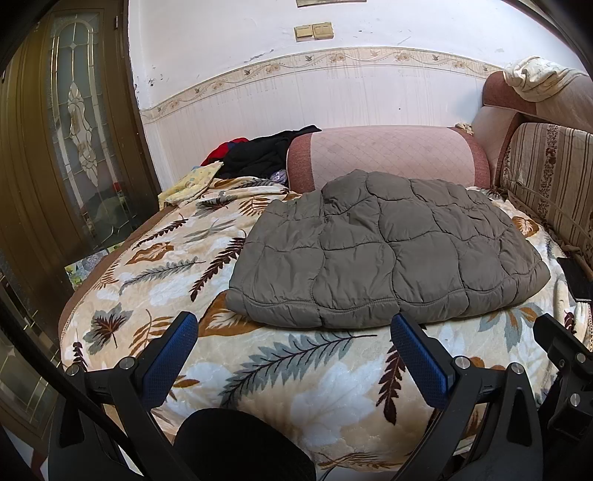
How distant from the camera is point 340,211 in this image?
1.288ft

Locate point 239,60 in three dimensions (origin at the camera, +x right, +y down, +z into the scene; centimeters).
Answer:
(-27.0, -91.3, 81.3)

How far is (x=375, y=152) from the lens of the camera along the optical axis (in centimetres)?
71.3

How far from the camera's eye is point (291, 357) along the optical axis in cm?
27.5

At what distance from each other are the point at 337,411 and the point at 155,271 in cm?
50.3

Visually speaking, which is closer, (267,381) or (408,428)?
(408,428)

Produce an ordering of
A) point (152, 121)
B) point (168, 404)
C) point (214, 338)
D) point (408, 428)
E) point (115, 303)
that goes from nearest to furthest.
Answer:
point (408, 428), point (168, 404), point (214, 338), point (115, 303), point (152, 121)

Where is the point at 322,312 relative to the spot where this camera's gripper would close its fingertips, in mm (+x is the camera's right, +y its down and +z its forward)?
(33, 44, 135)

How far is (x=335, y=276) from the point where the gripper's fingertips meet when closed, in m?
0.156

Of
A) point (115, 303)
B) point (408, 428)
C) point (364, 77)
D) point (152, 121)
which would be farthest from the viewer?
point (152, 121)

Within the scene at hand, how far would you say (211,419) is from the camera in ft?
0.636

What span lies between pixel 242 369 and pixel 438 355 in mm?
264

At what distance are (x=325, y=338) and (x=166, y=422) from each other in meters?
0.255

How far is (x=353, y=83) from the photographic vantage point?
31.74 inches

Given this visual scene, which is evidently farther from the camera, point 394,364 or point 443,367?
point 394,364

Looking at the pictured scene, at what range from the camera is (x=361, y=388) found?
22.4 centimetres

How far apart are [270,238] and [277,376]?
0.711 ft

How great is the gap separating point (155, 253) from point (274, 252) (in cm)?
43.5

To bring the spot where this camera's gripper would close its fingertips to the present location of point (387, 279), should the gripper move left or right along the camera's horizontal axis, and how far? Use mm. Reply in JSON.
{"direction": "right", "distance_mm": 111}

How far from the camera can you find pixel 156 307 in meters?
0.380

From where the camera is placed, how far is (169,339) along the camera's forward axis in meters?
0.081

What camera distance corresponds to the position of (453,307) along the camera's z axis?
0.233 metres

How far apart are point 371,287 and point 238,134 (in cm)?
107.3

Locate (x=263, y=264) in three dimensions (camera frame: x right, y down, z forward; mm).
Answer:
(-46, 24, 324)

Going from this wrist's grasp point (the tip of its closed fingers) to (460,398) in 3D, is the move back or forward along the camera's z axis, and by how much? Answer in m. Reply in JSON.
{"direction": "back", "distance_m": 0.084}

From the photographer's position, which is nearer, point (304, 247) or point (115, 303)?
point (304, 247)

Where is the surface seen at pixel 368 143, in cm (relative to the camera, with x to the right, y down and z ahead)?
(26.3, -37.4, 72.5)
